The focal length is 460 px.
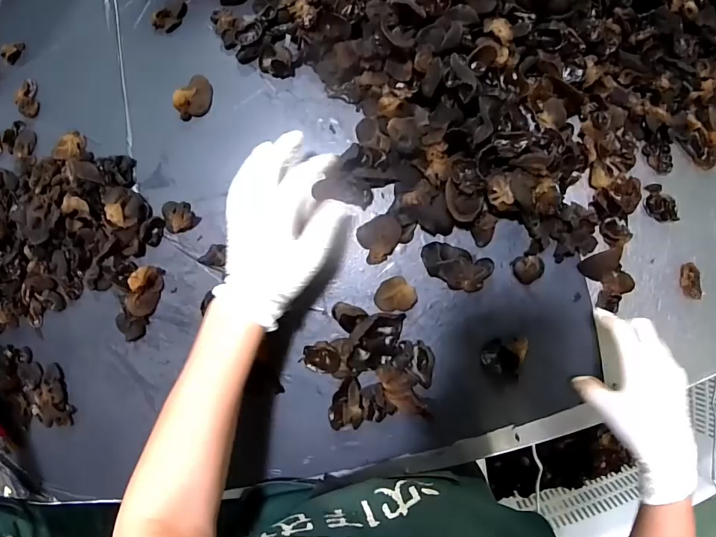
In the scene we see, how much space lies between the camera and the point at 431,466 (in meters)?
0.44

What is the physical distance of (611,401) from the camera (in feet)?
1.03

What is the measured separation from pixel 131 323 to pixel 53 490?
0.29 meters

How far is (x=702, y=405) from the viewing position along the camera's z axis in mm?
777

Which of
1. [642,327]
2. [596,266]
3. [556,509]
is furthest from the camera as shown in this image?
[556,509]

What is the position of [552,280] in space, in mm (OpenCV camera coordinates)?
(192, 11, 424)

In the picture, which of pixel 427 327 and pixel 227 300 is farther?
pixel 427 327

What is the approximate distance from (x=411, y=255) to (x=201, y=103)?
265 mm

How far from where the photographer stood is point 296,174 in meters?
0.36

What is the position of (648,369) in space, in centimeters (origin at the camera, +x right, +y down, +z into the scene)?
(23.1, 7.8, 30.4)

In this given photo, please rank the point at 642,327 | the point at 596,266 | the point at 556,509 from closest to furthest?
1. the point at 642,327
2. the point at 596,266
3. the point at 556,509

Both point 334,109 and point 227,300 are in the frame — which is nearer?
point 227,300

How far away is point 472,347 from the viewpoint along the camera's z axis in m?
0.43

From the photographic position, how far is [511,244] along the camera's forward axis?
42.7 centimetres

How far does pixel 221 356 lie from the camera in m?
0.33

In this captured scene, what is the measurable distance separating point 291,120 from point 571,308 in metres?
0.34

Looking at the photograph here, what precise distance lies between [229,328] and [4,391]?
40.4 centimetres

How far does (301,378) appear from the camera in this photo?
43.9 centimetres

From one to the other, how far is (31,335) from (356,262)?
0.41 metres

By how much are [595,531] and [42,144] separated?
108.6 centimetres

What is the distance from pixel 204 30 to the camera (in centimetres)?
43.7

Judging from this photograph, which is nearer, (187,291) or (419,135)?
(419,135)

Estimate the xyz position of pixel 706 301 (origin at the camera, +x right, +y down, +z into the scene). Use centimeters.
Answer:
(39.9, 3.6, 41.1)
